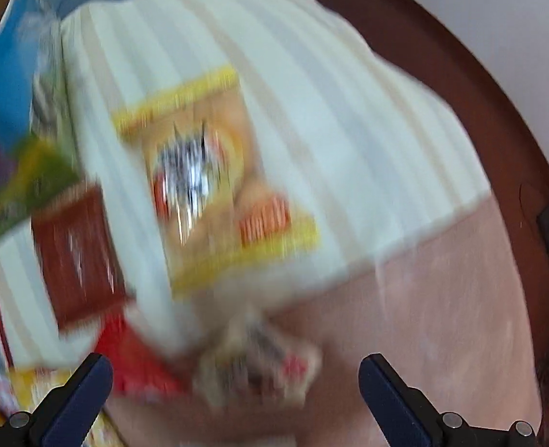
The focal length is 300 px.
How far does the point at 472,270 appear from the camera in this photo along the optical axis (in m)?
0.17

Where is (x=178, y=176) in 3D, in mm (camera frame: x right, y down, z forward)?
(-61, -32, 185)

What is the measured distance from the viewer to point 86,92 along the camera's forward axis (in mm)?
205

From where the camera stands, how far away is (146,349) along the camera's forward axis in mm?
155

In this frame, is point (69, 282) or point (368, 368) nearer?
point (368, 368)

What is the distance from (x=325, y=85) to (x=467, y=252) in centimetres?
15.3

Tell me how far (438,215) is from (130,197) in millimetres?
206

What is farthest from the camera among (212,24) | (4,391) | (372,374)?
(212,24)

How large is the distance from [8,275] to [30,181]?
0.09 meters

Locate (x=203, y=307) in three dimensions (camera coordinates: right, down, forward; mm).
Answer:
(-41, 49, 166)

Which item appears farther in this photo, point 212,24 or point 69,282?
point 212,24

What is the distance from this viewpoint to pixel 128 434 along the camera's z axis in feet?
0.47

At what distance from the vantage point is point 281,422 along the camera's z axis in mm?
149

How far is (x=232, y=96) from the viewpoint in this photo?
0.20 meters

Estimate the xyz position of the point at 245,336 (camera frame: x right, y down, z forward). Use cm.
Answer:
(-1.6, 6.4, 16.1)

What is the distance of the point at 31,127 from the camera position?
0.11m

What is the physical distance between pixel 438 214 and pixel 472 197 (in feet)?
0.13

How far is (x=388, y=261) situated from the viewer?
17.1cm

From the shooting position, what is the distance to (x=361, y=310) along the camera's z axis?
16.5 centimetres

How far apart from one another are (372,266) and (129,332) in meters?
0.15

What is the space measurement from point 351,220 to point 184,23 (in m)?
0.24

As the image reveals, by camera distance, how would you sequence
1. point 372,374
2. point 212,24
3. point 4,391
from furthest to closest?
point 212,24 > point 4,391 > point 372,374
